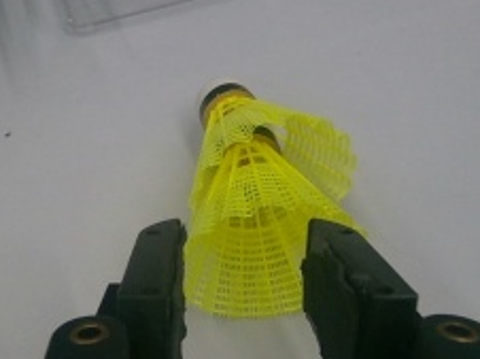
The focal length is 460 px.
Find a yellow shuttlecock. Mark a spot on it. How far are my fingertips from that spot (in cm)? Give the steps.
Where the fingertips would meet: pixel (241, 262), depth ~ 11.2 cm
Yellow shuttlecock: pixel (277, 164), depth ~ 16.6 cm
Ahead = object depth - fingertip depth = 16.6 - 11.2 = 5.4 cm
Right of the fingertips ~ 1.7 cm
Down from the fingertips ~ -3.1 cm
Distance = sqrt(ahead**2 + right**2 + down**2) = sqrt(5.4**2 + 1.7**2 + (-3.1)**2) = 6.5 cm
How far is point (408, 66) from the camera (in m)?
0.243
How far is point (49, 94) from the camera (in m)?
0.237
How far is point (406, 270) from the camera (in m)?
0.188
